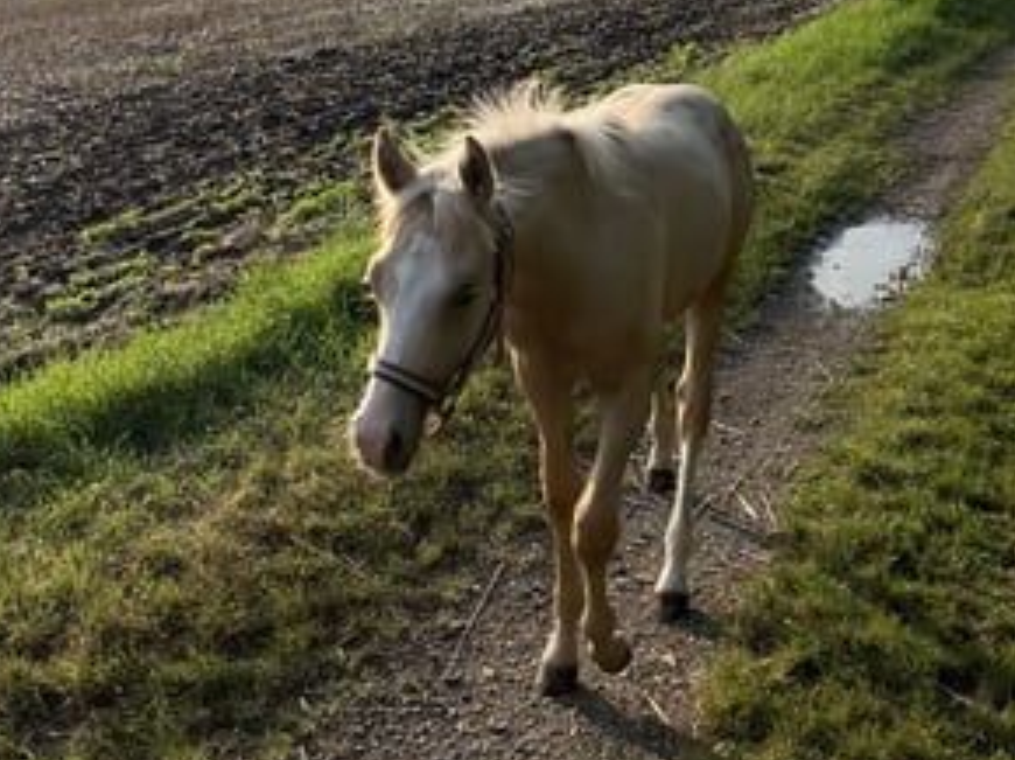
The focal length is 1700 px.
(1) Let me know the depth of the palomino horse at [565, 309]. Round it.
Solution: Approximately 10 feet.
